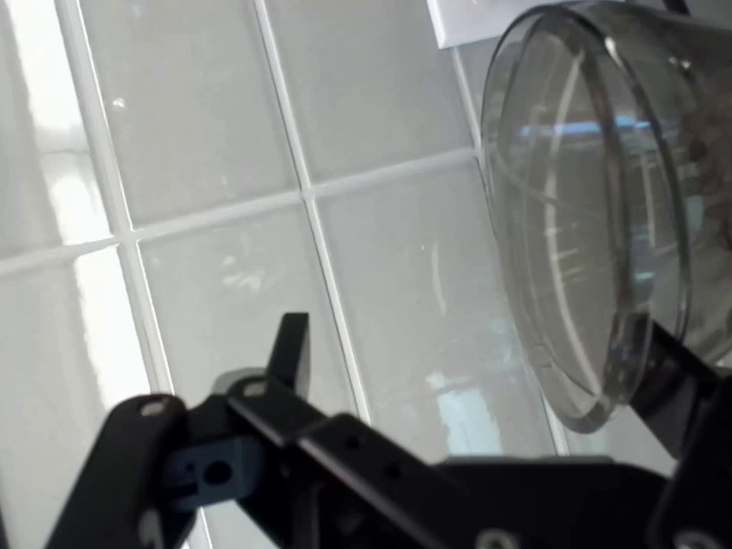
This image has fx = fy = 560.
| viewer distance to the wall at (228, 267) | 31 cm. |
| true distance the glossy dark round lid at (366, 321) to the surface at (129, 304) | No glossy dark round lid visible. |
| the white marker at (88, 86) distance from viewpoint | Not in view. |
